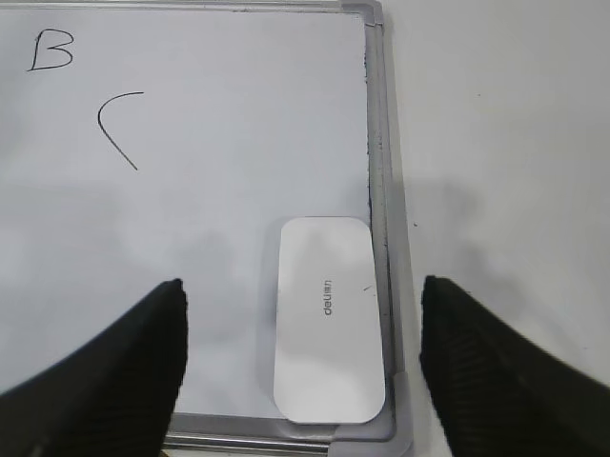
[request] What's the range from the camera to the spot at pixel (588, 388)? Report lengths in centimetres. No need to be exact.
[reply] It's roughly 7 centimetres from the lens.
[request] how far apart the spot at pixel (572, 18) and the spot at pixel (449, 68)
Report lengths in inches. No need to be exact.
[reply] Just about 6 inches.
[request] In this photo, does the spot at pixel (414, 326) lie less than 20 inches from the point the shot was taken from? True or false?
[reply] true
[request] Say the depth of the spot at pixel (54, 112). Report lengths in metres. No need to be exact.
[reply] Depth: 0.42 metres.
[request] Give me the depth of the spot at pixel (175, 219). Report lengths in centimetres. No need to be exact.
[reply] 35 centimetres or so.
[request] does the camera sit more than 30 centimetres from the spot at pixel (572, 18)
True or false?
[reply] true
